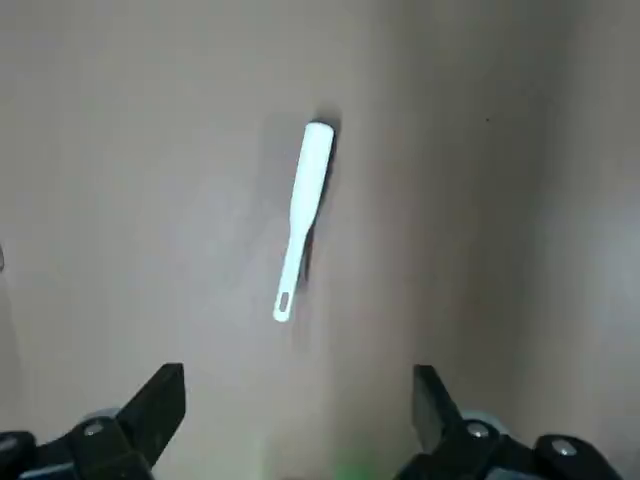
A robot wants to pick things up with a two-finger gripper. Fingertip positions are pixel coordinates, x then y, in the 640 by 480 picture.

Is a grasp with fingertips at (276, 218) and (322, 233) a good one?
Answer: Yes

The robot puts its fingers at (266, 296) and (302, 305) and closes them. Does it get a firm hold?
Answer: No

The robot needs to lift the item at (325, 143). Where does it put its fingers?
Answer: [[284, 216], [320, 223]]

